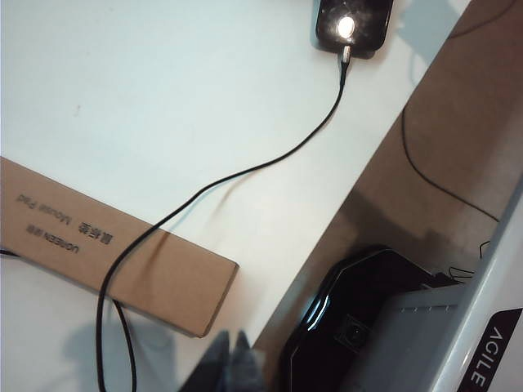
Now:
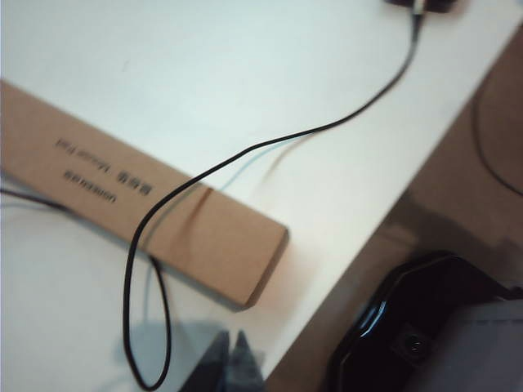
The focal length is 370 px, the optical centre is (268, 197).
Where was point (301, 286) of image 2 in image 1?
[250, 308]
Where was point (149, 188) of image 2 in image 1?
[109, 237]
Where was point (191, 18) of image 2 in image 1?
[137, 62]
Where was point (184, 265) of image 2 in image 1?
[146, 304]
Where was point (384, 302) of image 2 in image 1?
[327, 296]
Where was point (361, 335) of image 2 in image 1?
[308, 328]
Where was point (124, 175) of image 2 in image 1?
[85, 227]
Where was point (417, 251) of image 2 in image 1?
[356, 246]
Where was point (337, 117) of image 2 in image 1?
[275, 155]
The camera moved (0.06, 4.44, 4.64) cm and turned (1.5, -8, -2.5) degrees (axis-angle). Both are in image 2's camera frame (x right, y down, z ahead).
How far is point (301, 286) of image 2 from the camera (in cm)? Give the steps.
Same point in image 1: (250, 308)
Lens distortion: small
Corrected for the turn = (250, 308) rotated by (-1.5, 8, 2.5) degrees = (297, 319)
Shift in y = 319 - 286 = 33 px
Pixels from centre = 319 - 197 = 122 px
Depth = (focal length × move down - pixels from centre × move ahead) / shift = (370 × 4.44 - 122 × 4.64) / 33 = (1642.8 - 566.08) / 33 = 1076.72 / 33 = 32.6 cm
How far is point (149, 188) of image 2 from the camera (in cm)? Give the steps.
Same point in image 1: (109, 237)
Lens distortion: small
Corrected for the turn = (109, 237) rotated by (-1.5, 8, 2.5) degrees = (165, 239)
Shift in y = 239 - 188 = 51 px
Pixels from centre = 239 - 197 = 42 px
Depth = (focal length × move down - pixels from centre × move ahead) / shift = (370 × 4.44 - 42 × 4.64) / 51 = (1642.8 - 194.88) / 51 = 1447.92 / 51 = 28.4 cm
